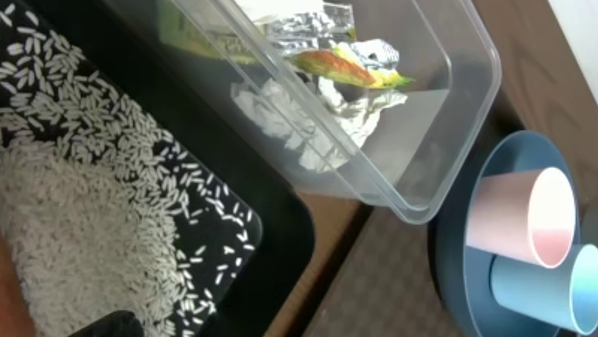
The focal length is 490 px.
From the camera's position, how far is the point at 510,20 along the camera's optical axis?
1.578 ft

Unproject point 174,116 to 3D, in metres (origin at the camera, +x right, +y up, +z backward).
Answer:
(-0.065, 0.028, -0.269)

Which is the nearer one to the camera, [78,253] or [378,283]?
[78,253]

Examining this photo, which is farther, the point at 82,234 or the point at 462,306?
the point at 462,306

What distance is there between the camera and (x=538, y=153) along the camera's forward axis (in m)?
0.430

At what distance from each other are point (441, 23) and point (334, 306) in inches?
7.88

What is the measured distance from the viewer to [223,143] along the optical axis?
0.917 feet

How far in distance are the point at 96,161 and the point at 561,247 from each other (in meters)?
0.330

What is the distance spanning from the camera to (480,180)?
1.258ft

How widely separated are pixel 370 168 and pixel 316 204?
10.9 centimetres

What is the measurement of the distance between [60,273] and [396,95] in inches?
7.83

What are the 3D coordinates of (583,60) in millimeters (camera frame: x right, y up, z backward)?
(361, 137, -569)

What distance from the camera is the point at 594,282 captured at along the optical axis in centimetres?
40.6

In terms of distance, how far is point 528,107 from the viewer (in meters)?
0.500

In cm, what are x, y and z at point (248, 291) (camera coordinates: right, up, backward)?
(-2.7, -7.0, -28.7)

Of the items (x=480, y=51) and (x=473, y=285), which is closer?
(x=480, y=51)

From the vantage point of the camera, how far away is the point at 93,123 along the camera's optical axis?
0.821 feet

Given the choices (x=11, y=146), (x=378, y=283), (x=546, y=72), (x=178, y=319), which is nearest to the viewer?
(x=11, y=146)

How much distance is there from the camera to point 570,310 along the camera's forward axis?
1.194 ft

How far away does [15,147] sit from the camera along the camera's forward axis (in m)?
0.232

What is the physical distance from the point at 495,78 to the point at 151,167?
0.208 metres

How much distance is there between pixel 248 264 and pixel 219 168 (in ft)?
0.197

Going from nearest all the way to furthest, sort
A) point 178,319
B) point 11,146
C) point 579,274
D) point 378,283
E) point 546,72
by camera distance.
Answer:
point 11,146 < point 178,319 < point 378,283 < point 579,274 < point 546,72
